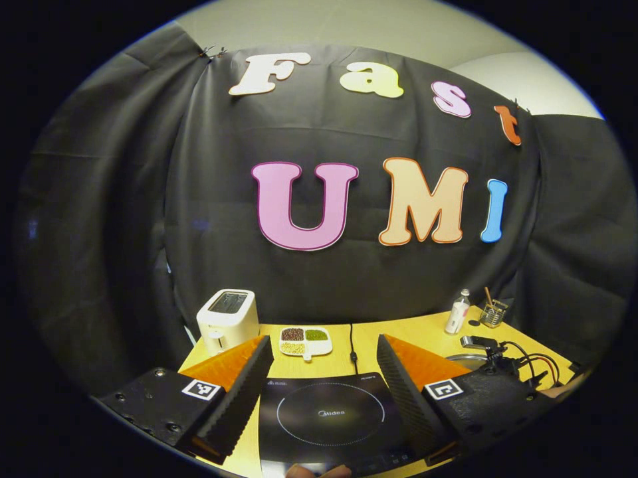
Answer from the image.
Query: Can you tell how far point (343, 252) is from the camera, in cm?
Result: Close to 65.6 cm.
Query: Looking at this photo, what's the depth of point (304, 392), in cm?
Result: 32.3 cm, roughly.
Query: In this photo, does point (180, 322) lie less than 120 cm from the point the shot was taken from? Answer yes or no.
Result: Yes.
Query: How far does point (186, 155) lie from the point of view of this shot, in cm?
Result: 57.3 cm, roughly.
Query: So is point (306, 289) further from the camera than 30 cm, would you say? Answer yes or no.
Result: Yes.
